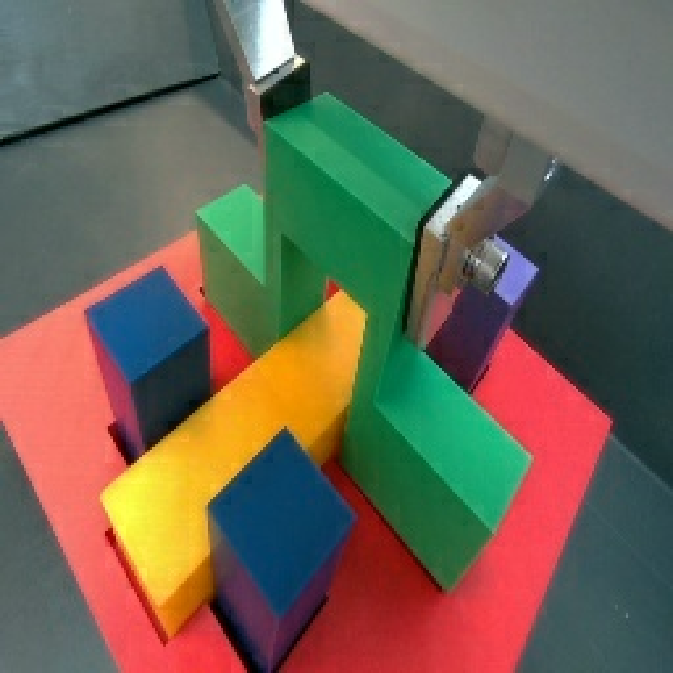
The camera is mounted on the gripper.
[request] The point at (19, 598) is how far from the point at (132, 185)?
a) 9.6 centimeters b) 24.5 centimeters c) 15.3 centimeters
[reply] b) 24.5 centimeters
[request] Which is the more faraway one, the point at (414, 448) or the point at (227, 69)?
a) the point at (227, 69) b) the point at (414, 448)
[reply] a) the point at (227, 69)
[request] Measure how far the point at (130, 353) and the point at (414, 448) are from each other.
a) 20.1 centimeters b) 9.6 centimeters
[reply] b) 9.6 centimeters
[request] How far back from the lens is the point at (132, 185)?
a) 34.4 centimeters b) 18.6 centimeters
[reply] a) 34.4 centimeters
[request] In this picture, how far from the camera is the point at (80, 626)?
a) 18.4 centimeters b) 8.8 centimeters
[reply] a) 18.4 centimeters
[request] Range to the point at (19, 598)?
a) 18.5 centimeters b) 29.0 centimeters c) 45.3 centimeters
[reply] a) 18.5 centimeters
